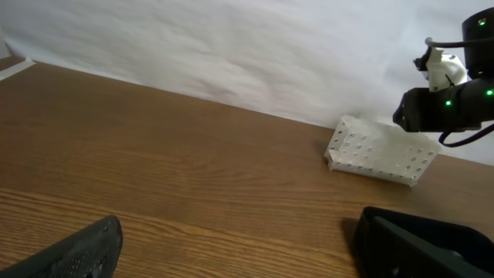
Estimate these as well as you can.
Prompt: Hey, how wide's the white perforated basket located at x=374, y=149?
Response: Best guess: 10.4 centimeters.

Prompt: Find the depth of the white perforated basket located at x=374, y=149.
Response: 46.4 centimeters, roughly.

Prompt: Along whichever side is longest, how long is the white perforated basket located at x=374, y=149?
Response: Roughly 18.7 centimeters at its longest.

